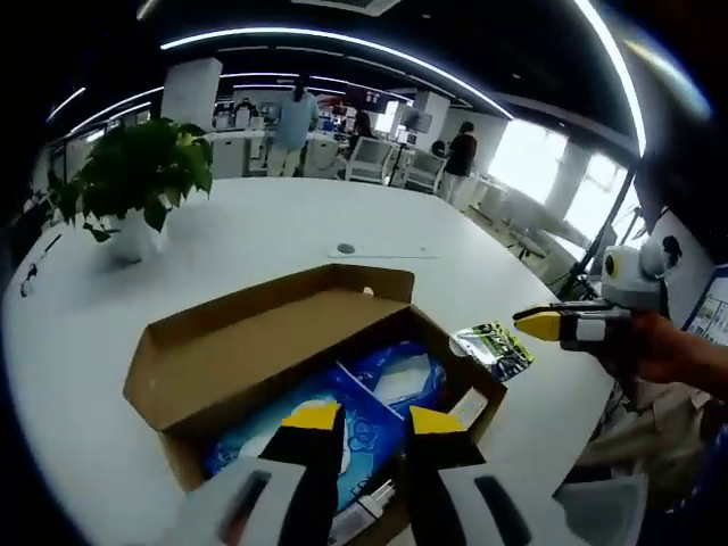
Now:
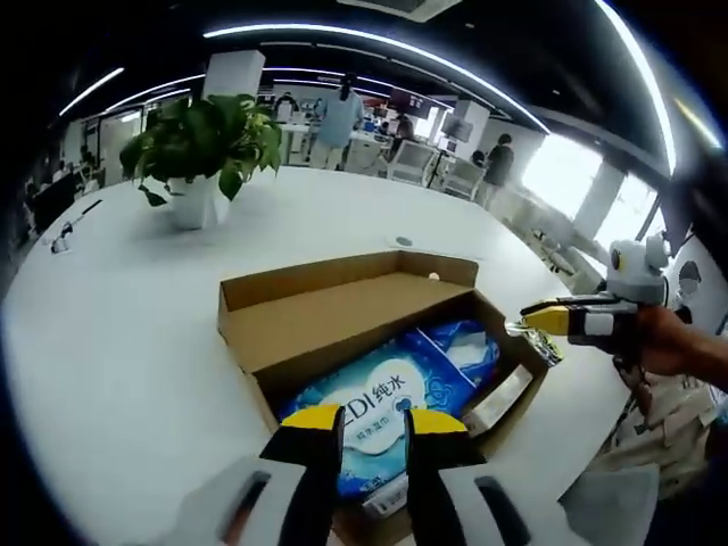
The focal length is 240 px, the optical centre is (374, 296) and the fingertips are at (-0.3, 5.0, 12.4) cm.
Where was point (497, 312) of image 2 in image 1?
[439, 330]
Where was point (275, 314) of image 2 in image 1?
[194, 357]
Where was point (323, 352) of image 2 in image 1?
[238, 397]
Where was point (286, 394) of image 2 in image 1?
[209, 441]
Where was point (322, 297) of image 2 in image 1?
[248, 328]
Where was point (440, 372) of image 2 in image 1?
[365, 411]
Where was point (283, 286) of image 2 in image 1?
[206, 322]
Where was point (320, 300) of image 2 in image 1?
[242, 335]
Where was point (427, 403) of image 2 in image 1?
[351, 447]
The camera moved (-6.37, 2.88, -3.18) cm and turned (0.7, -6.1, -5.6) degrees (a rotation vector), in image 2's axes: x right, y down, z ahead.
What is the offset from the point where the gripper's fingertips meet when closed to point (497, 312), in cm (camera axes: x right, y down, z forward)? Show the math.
Same point in image 1: (439, 330)
Lens distortion: too large to triangulate
Depth by eye ≈ 28.3 cm
Right of the camera ≈ 16.0 cm
Down from the camera ≈ 2.1 cm
From the fingertips = (right, down, depth) - fingertips = (16.0, 2.1, 28.3) - (-0.3, 5.0, 12.4) = (16.3, -2.9, 15.9) cm
Between the fingers? no
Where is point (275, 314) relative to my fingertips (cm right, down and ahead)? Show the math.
Same point in image 1: (194, 357)
Lens distortion: too large to triangulate
Depth by eye ≈ 24.9 cm
Right of the camera ≈ -10.9 cm
Down from the camera ≈ 2.0 cm
From the fingertips = (right, down, depth) - fingertips = (-10.9, 2.0, 24.9) - (-0.3, 5.0, 12.4) = (-10.6, -3.0, 12.5) cm
Between the fingers? no
